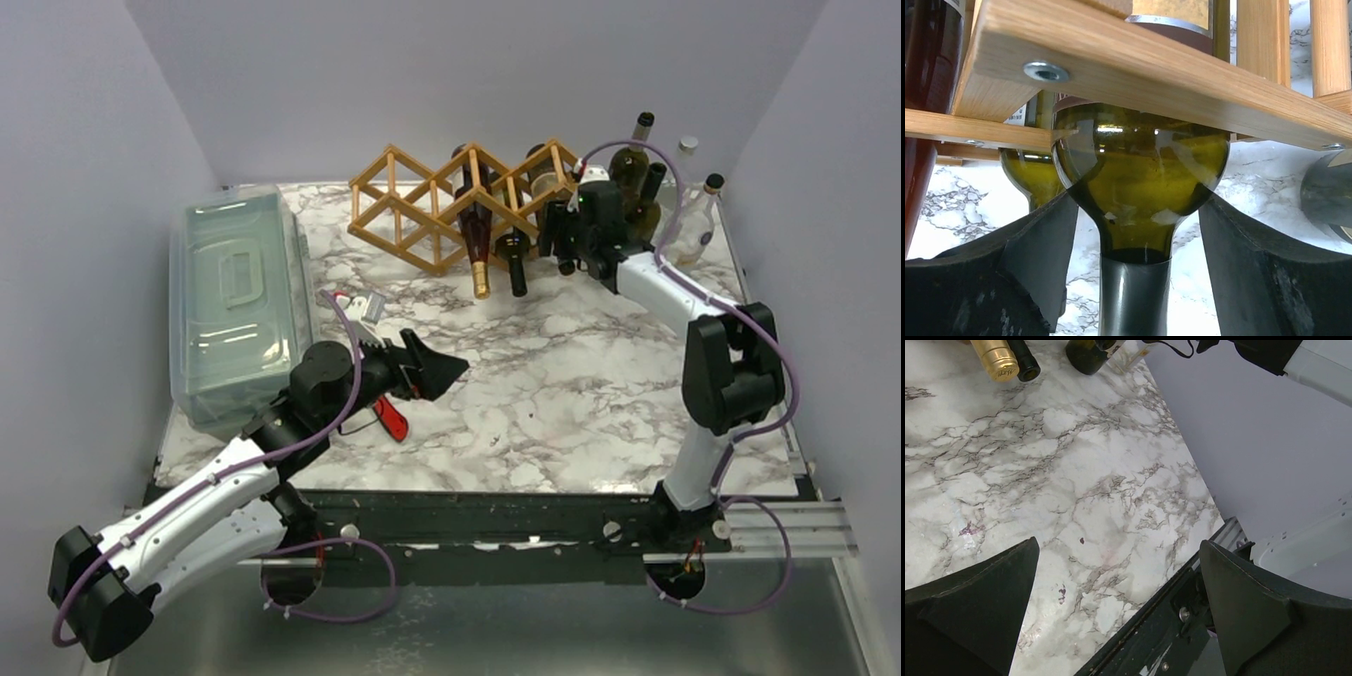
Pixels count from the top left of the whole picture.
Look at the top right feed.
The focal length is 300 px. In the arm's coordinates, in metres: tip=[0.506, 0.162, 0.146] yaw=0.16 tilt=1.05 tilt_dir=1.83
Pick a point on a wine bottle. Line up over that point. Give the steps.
Wine bottle: at (1142, 170)
Spot straight below the gripper: (1136, 195)
Error right in the image ≈ 0.012 m
Error up in the image ≈ 0.006 m
Image right, in the arm's axes = (cos(yaw), sin(yaw)) = (cos(0.16), sin(0.16)) = (0.987, 0.159)
Image up, in the arm's axes = (-sin(yaw), cos(yaw)) = (-0.159, 0.987)
Move = error right · image right + error up · image up = 0.012 · (0.987, 0.159) + 0.006 · (-0.159, 0.987) = (0.011, 0.008) m
Goal = tip + move = (0.506, 0.162) + (0.011, 0.008) = (0.517, 0.170) m
Length of the move = √(0.011² + 0.008²) = 0.014 m
Lined up before moving (within 0.02 m)? 0.014 < 0.02, so yes
